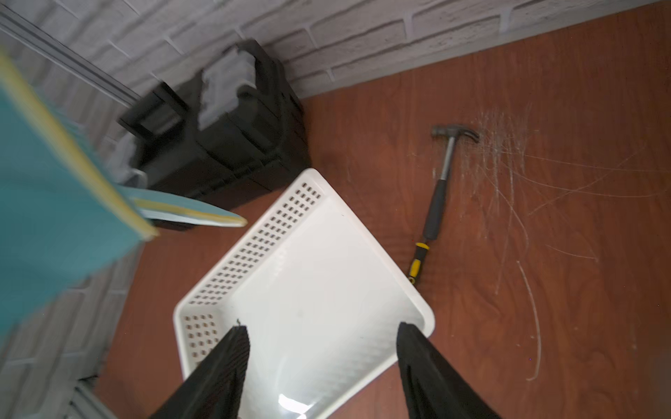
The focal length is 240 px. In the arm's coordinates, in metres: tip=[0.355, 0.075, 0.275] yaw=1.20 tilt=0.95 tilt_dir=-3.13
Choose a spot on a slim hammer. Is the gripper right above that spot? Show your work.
Slim hammer: at (437, 198)
Going straight down, the gripper lands at: (416, 320)
Offset right in the image ≈ 0.050 m
Offset up in the image ≈ 0.147 m
Image right, in the arm's axes = (cos(yaw), sin(yaw)) = (cos(1.20), sin(1.20)) = (0.362, 0.932)
Image up, in the arm's axes = (-sin(yaw), cos(yaw)) = (-0.932, 0.362)
Move = offset right × image right + offset up × image up = 0.050 × (0.362, 0.932) + 0.147 × (-0.932, 0.362) = (-0.119, 0.100) m
Target = tip + move = (0.355, 0.075) + (-0.119, 0.100) = (0.236, 0.175) m
Length of the move = √((-0.119)² + 0.100²) = 0.155 m
Lined up (within 0.02 m)? 0.155 ≥ 0.02, so no
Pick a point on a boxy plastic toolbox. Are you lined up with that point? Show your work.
Boxy plastic toolbox: at (232, 145)
Going straight down, the gripper lands at: (416, 320)
Offset right in the image ≈ -0.212 m
Offset up in the image ≈ 0.223 m
Image right, in the arm's axes = (cos(yaw), sin(yaw)) = (cos(1.20), sin(1.20)) = (0.362, 0.932)
Image up, in the arm's axes = (-sin(yaw), cos(yaw)) = (-0.932, 0.362)
Move = offset right × image right + offset up × image up = -0.212 × (0.362, 0.932) + 0.223 × (-0.932, 0.362) = (-0.285, -0.117) m
Target = tip + move = (0.355, 0.075) + (-0.285, -0.117) = (0.070, -0.042) m
Length of the move = √((-0.285)² + (-0.117)²) = 0.308 m
Lined up (within 0.02 m)? 0.308 ≥ 0.02, so no
